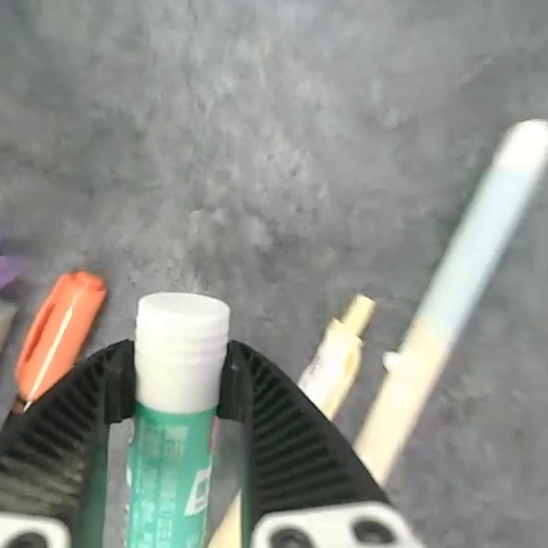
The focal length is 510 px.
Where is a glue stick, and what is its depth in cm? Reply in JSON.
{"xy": [180, 343], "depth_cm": 11.1}
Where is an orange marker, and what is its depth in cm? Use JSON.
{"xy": [66, 314], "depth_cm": 15.0}
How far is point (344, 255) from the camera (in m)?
0.157
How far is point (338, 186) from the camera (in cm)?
15.3
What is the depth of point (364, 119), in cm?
14.9
